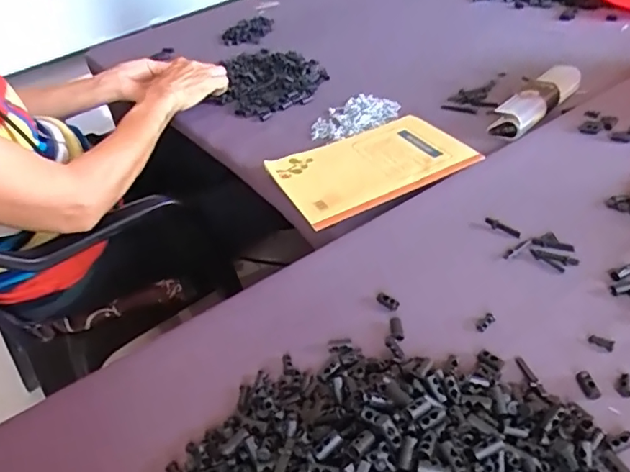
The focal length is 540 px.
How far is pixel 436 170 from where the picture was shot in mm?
591

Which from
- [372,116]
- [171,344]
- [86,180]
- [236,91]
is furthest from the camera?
[236,91]

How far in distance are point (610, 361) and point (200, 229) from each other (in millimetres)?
539

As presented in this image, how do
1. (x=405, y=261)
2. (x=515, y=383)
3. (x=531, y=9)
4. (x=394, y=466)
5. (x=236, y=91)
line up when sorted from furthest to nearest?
(x=531, y=9) → (x=236, y=91) → (x=405, y=261) → (x=515, y=383) → (x=394, y=466)

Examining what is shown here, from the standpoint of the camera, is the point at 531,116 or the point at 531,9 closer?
the point at 531,116

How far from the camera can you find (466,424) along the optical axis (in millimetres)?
326

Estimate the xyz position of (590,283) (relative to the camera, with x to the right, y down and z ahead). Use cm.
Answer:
(22.5, 3.9, 43.9)

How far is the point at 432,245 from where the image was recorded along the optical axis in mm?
484

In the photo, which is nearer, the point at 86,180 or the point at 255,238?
the point at 86,180

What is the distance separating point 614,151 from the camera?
0.584 metres

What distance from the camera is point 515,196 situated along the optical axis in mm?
530

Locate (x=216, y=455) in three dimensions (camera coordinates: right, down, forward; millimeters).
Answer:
(-62, 138, 338)

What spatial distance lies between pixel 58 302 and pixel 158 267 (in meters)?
0.143

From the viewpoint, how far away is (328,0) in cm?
115.1

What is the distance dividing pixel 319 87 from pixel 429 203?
370 millimetres

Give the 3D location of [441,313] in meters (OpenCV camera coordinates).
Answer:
(0.102, 0.062, 0.433)

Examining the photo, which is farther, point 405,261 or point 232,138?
point 232,138

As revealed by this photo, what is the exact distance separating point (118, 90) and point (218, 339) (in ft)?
1.915

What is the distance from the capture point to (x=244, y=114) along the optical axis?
80.0cm

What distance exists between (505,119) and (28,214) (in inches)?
21.83

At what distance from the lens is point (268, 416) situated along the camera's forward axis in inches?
13.91

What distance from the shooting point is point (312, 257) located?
492 millimetres

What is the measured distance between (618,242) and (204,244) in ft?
1.763
